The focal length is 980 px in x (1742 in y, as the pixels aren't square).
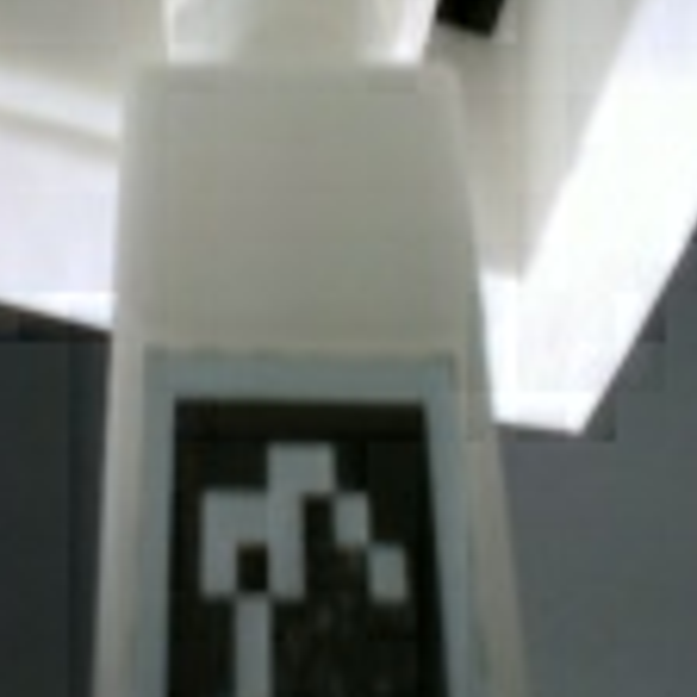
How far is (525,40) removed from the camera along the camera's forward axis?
151 millimetres

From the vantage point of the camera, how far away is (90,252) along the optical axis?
13.6 centimetres

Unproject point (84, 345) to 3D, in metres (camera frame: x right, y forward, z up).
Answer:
(-0.052, 0.189, 0.000)

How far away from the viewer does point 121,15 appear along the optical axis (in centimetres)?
12.9

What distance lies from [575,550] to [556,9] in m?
0.107

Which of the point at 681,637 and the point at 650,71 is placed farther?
the point at 681,637

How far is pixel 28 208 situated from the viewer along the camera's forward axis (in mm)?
132

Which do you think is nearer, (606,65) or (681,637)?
(606,65)

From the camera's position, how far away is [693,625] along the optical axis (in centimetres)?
25.1

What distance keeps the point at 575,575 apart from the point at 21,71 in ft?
0.513

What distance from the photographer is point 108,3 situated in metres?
0.129

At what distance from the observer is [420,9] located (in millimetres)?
118

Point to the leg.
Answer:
(301, 457)

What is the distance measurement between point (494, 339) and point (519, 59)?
0.024m

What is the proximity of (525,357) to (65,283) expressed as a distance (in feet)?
0.226

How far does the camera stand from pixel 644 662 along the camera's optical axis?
25.9cm

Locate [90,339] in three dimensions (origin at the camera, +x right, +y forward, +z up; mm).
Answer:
(-50, 188, 1)
